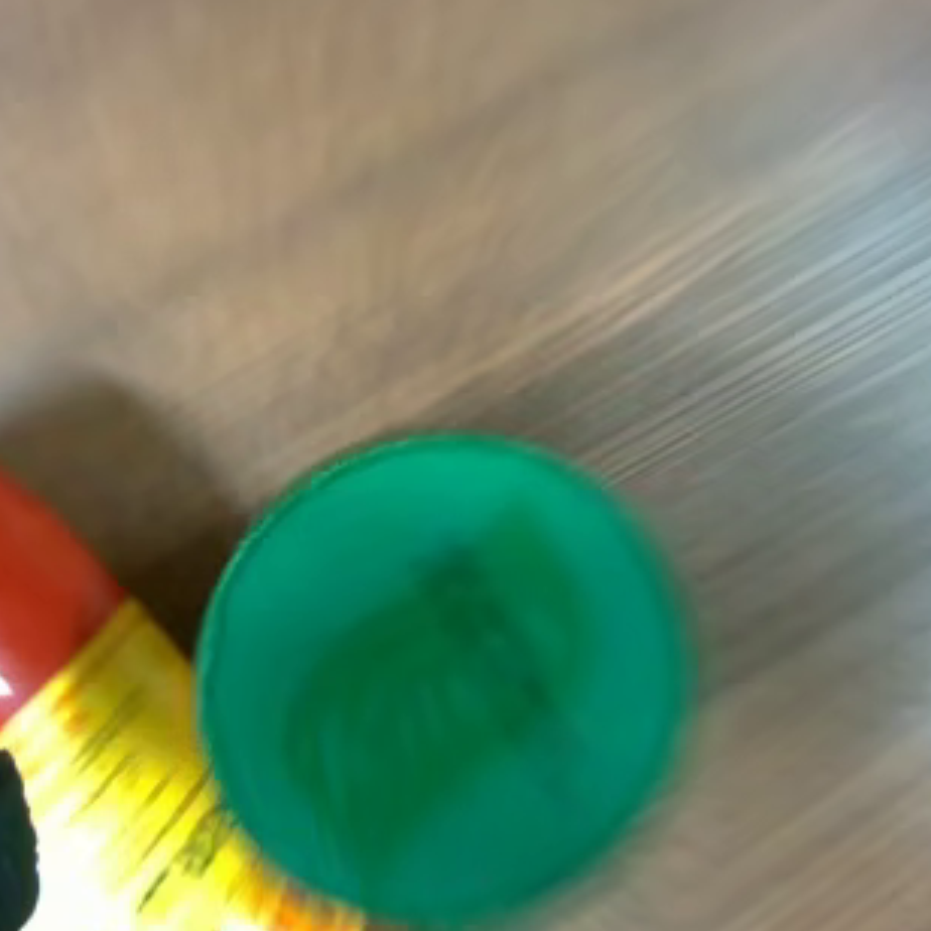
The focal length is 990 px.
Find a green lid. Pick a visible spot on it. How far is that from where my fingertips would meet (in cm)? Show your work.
Where the fingertips would meet: at (498, 802), depth ≈ 9.5 cm
Green lid: at (448, 660), depth ≈ 13.4 cm
Forward = object depth - fingertip depth = 13.4 - 9.5 = 3.9 cm
Right of the fingertips ≈ -0.7 cm
Down from the fingertips ≈ -0.6 cm
Total distance = sqrt(forward^2 + right^2 + down^2) = sqrt(3.9^2 + (-0.7)^2 + (-0.6)^2) = 4.0 cm
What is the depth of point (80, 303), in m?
0.207
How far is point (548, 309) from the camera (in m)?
0.222
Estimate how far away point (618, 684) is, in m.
0.137
